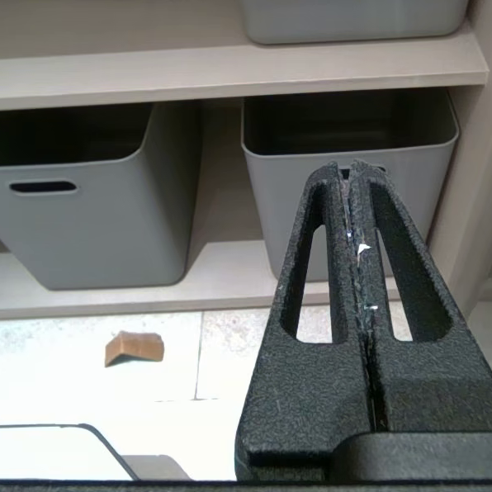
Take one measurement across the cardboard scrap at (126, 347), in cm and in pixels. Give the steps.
Actual size: about 8.7 cm
Opposite edges: (105, 350), (162, 343)
Size in pixels = sqrt((162 - 105)^2 + (350 - 343)^2) = 57 px
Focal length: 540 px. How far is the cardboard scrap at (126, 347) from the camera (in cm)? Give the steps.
Depth = focal length * actual size / size in pixels = 540 * 8.7 / 57 = 82.4 cm
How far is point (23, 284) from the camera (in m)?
0.846
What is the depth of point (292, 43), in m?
0.557
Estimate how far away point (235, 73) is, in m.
0.535
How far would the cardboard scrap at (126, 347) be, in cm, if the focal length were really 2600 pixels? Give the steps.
Depth = focal length * actual size / size in pixels = 2600 * 8.7 / 57 = 396.8 cm
